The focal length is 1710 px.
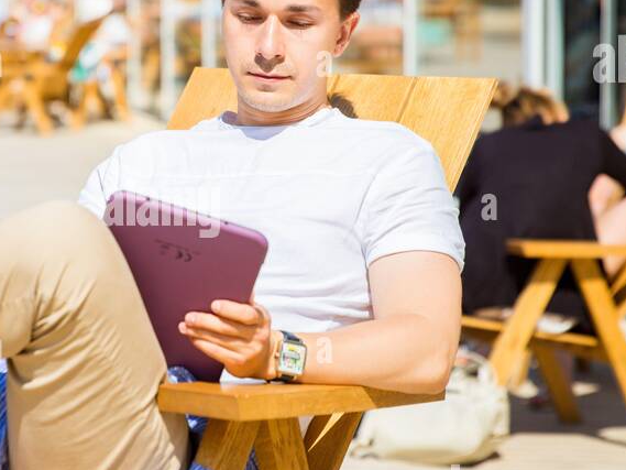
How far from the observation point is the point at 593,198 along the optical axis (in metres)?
5.81

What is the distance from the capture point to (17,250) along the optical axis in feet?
7.02

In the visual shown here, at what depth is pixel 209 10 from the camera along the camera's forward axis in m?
15.6

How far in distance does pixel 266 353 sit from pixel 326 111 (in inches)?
27.3

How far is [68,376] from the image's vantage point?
86.2 inches

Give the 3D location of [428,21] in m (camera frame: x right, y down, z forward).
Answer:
(0.68, -1.26, 10.19)

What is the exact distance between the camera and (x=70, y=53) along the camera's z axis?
53.7 feet

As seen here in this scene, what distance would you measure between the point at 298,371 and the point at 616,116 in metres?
6.39

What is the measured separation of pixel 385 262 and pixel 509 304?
274cm

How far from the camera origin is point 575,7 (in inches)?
363

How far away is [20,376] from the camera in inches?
87.2

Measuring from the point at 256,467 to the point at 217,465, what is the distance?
5.3 inches

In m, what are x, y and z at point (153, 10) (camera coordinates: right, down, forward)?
(-1.66, -2.34, 17.80)

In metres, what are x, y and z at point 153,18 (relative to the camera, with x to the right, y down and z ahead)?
(-1.66, -2.26, 17.83)

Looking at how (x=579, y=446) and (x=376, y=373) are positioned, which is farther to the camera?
(x=579, y=446)

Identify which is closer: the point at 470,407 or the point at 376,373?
the point at 376,373

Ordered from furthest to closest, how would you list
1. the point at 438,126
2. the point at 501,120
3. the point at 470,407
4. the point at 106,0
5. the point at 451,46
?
the point at 106,0, the point at 451,46, the point at 501,120, the point at 470,407, the point at 438,126

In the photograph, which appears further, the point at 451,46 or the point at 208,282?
the point at 451,46

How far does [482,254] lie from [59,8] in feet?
47.0

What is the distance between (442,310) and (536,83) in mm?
7070

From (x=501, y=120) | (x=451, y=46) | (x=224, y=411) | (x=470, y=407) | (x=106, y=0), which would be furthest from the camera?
(x=106, y=0)

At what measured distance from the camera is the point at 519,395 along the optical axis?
5819mm

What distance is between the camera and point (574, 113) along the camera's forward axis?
867 cm
